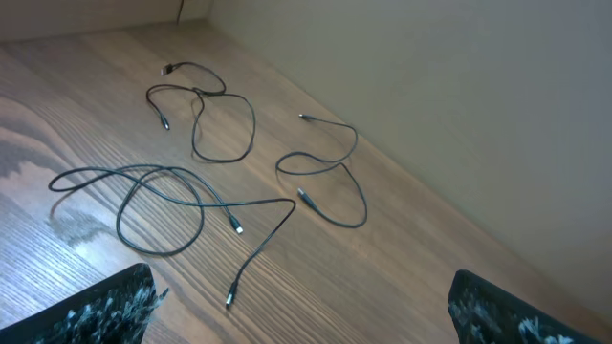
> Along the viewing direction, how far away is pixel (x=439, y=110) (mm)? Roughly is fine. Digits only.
757
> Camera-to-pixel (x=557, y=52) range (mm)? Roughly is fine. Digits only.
615
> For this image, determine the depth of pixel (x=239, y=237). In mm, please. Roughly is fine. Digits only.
458
